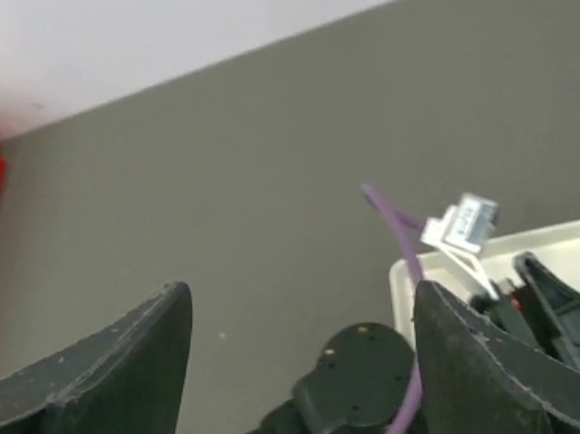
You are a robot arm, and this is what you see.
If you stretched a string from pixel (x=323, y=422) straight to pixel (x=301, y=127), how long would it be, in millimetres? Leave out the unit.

453

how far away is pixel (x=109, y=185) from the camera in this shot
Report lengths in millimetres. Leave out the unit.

806

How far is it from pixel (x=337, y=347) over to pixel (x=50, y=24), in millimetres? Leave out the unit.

642

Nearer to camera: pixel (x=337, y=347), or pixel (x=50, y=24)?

pixel (x=337, y=347)

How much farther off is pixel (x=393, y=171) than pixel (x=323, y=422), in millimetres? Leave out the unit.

317

